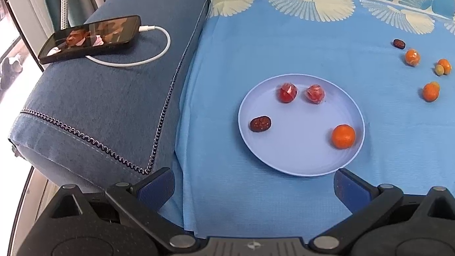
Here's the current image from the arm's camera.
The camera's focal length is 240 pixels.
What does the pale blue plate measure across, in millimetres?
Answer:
202
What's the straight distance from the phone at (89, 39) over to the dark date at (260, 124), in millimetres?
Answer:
285
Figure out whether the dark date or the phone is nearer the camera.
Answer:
phone
